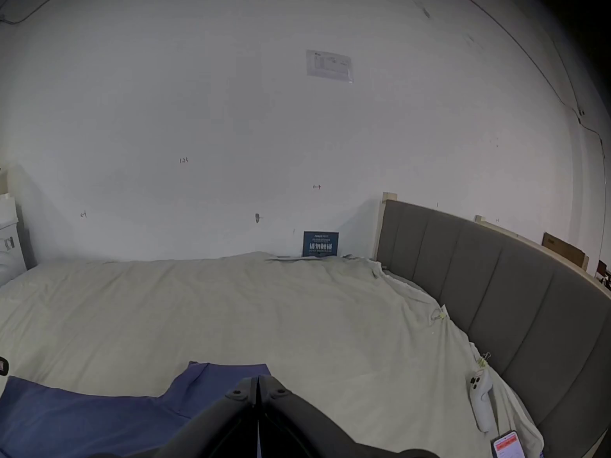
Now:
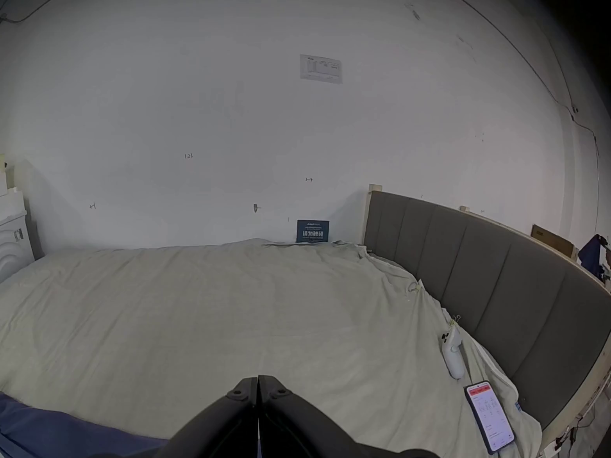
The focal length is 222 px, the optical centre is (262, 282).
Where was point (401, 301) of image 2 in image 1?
[425, 333]
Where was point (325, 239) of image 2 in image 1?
[334, 253]
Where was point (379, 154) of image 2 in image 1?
[393, 160]
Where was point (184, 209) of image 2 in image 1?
[179, 219]
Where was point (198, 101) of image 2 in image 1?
[195, 100]
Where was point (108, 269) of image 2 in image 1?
[94, 286]
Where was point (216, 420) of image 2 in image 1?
on the gripper
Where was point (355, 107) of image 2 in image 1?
[367, 108]
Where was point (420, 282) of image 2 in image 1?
[443, 308]
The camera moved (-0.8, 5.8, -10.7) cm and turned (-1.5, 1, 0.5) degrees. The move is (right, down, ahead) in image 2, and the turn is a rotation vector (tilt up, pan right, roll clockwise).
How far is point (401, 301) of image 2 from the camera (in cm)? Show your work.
Match in image 1: (425, 333)
Lens distortion: too large to triangulate
Estimated depth ~ 56.5 cm
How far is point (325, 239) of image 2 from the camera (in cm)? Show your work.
Match in image 1: (334, 253)
Lens distortion: small
Without the rotation = (334, 253) rotated by (1.5, -1, -0.5) degrees = (330, 247)
Shift in y = 247 - 239 = 8 px, too small to triangulate
Estimated depth ~ 118.6 cm
